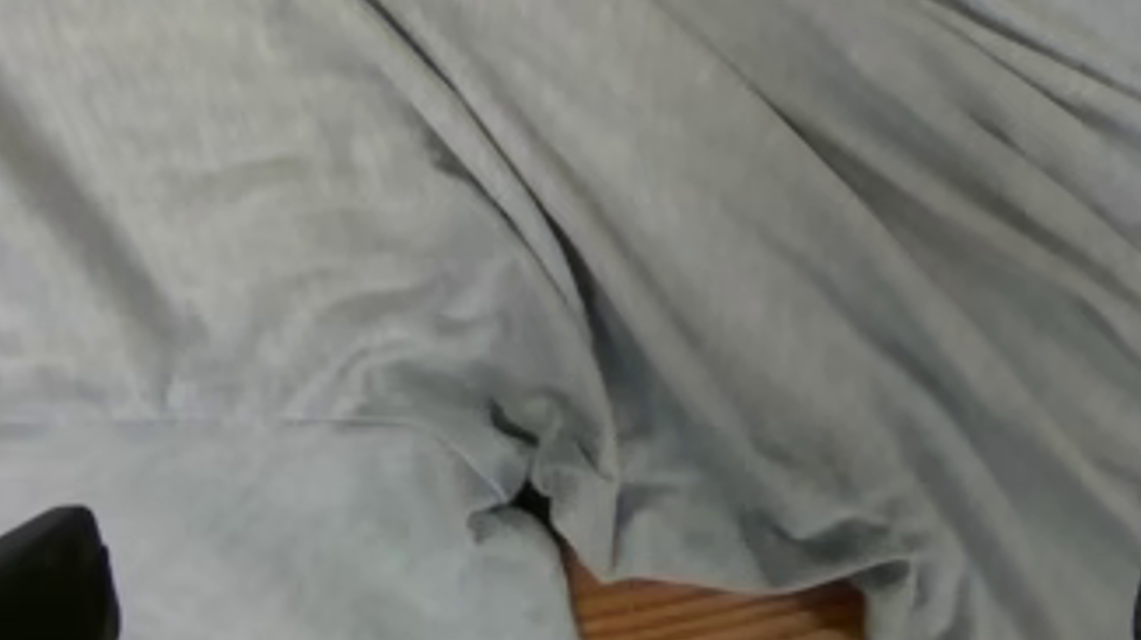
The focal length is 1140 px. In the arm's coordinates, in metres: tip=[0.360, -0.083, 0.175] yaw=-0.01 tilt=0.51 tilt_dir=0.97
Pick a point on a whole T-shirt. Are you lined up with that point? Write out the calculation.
Whole T-shirt: at (390, 26)
Where the gripper would land: (399, 271)
Gap right in the picture: about -0.003 m
Gap up in the picture: about 0.059 m
Picture right, in the arm's axes = (cos(yaw), sin(yaw)) = (cos(-0.01), sin(-0.01)) = (1.000, -0.010)
Picture up, in the arm's axes = (-sin(yaw), cos(yaw)) = (0.010, 1.000)
Move = gap right * picture right + gap up * picture up = -0.003 * (1.000, -0.010) + 0.059 * (0.010, 1.000) = (-0.002, 0.059) m
Goal = tip + move = (0.360, -0.083) + (-0.002, 0.059) = (0.358, -0.024) m
Length of the move = sqrt((-0.002)^2 + 0.059^2) = 0.059 m
Lined up (within 0.02 m)? 0.059 >= 0.02, so no
